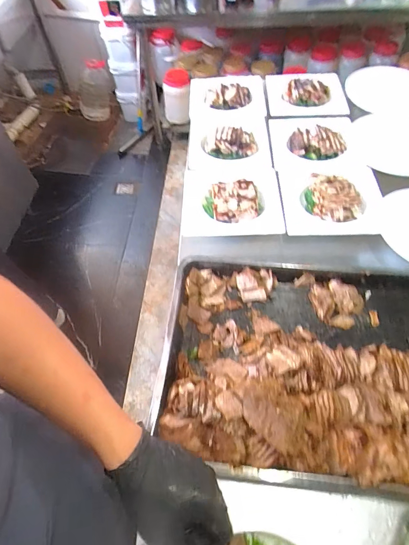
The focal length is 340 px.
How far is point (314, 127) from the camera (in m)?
0.937
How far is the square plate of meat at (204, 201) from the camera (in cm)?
81.4
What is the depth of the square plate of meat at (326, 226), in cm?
81.3
